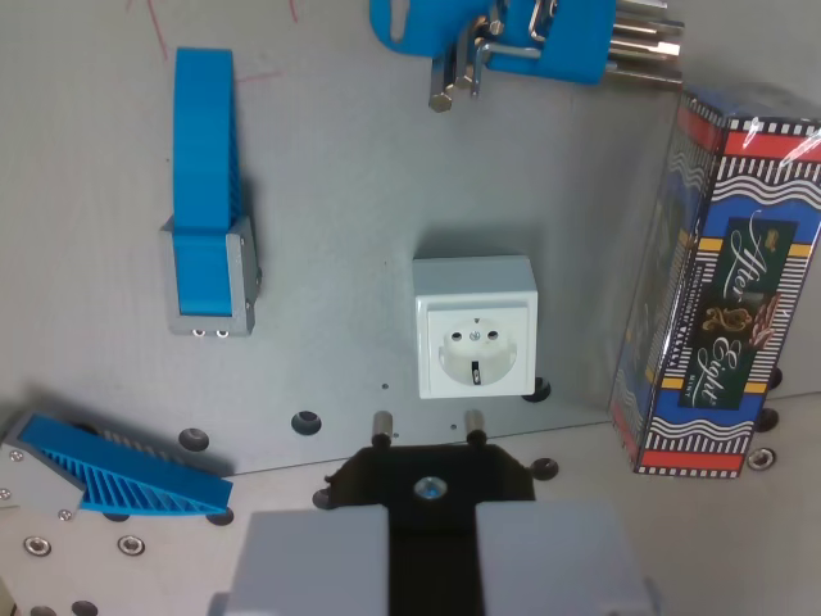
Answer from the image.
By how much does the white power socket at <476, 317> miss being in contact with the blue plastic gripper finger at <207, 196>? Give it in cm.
Approximately 9.1 cm
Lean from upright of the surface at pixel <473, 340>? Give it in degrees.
Approximately 85°
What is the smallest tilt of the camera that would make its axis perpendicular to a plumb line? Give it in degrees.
Approximately 63°
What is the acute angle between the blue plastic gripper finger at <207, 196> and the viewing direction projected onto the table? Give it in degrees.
Approximately 4°
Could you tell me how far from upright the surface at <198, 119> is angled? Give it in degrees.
Approximately 65°
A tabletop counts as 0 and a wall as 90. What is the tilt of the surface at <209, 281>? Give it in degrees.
Approximately 1°
